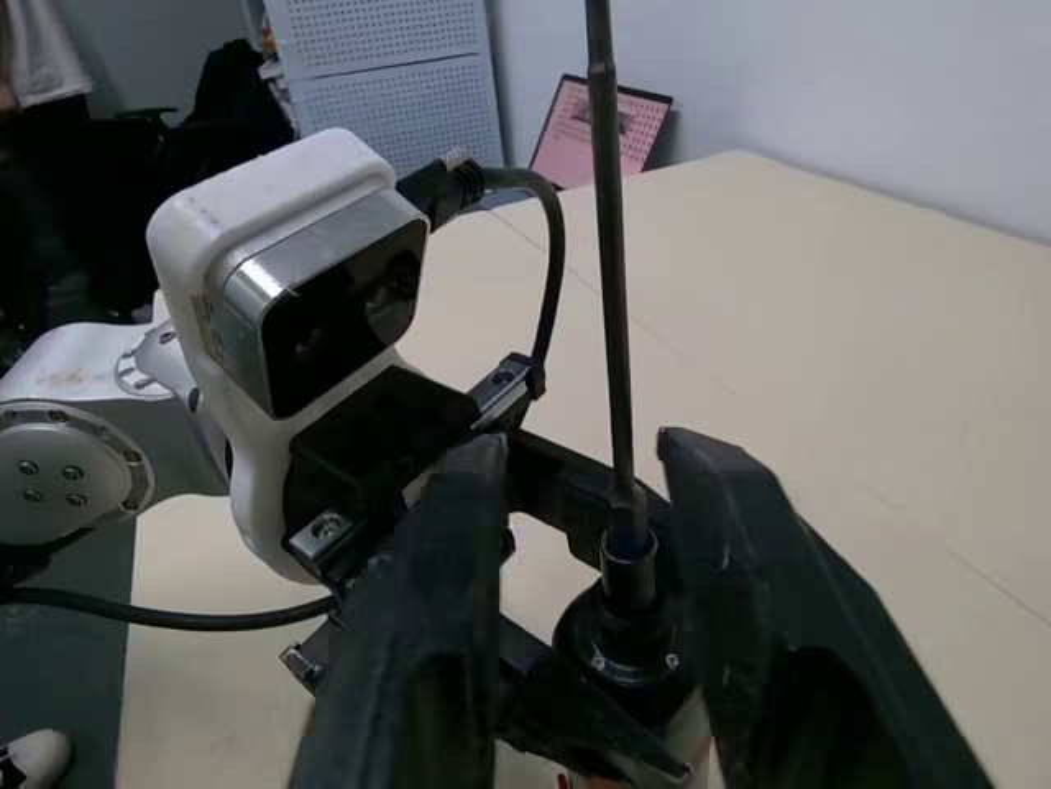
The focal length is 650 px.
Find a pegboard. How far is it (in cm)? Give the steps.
Position in the image: (325, 36)
Edges: (278, 39), (486, 39)
Size in pixels = 486 - 278 = 208 px
Real size ~ 39.3 cm
Distance from the camera = focal length * real size / size in pixels = 650 * 39.3 / 208 = 122.8 cm
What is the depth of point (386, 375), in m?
0.168
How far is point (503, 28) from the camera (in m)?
1.248
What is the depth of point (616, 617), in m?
0.126
